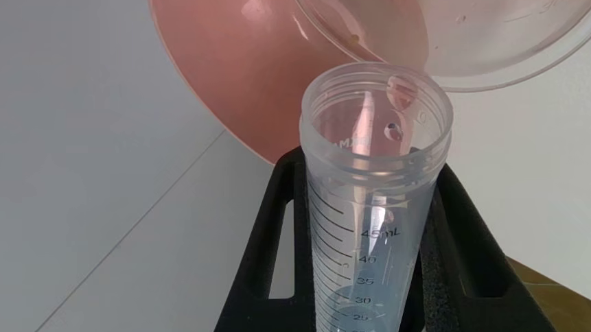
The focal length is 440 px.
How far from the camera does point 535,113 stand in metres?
0.23

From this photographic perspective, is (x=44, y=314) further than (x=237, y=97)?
Yes

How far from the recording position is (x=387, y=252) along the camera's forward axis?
0.357ft

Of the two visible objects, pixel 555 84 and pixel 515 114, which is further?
pixel 515 114

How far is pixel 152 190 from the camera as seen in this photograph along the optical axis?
0.39 meters

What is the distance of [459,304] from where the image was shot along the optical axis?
0.07 metres

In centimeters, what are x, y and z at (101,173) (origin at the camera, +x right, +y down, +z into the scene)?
(-14.4, 0.6, 33.9)

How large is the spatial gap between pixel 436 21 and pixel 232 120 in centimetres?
13.4

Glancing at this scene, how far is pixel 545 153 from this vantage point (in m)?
0.25

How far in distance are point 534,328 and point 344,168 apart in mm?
46

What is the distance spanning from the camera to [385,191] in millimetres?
96

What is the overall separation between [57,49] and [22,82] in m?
0.03

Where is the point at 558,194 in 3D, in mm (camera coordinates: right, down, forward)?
(165, 18, 265)

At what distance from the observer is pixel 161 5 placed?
23.0cm

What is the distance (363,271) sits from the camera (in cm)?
11.3

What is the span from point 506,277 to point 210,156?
1.256 feet

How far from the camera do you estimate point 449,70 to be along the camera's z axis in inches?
9.84

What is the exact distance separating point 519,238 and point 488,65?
0.16m

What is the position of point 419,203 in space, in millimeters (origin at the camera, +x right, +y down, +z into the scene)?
(29, 9, 101)

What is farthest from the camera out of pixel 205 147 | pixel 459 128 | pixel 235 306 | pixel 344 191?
pixel 205 147

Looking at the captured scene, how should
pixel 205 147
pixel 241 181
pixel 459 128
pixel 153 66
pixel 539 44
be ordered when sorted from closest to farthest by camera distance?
pixel 539 44
pixel 459 128
pixel 153 66
pixel 205 147
pixel 241 181

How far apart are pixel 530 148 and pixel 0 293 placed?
0.36m
